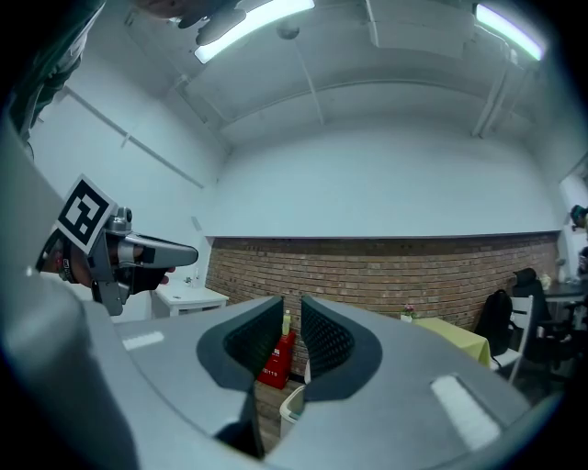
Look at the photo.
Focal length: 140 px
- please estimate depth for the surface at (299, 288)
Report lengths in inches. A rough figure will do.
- 49 inches.
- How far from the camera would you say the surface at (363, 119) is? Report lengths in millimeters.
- 1414 millimeters.
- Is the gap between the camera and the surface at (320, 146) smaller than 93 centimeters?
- Nope.
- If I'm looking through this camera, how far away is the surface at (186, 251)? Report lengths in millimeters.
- 163 millimeters.
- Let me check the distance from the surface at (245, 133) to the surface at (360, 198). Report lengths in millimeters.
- 2112 millimeters.
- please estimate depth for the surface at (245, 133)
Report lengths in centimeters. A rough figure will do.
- 198 centimeters.
